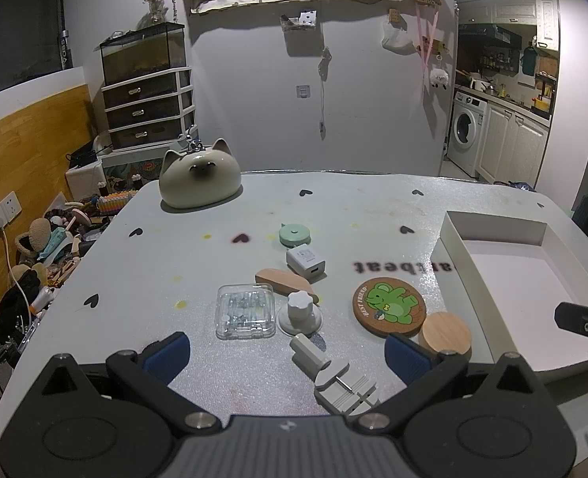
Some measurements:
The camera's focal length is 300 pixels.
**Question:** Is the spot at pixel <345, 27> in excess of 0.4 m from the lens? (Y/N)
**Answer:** Y

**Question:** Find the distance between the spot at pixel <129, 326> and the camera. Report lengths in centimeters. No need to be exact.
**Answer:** ~33 cm

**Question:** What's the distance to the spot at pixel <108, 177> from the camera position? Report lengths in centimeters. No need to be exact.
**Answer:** ~101 cm

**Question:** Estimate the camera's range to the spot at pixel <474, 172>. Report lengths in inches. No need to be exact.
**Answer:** ~100 in

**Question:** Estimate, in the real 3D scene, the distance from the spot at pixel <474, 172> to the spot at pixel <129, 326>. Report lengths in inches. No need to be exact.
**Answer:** ~123 in

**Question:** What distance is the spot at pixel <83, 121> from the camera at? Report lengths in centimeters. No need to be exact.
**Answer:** ~106 cm

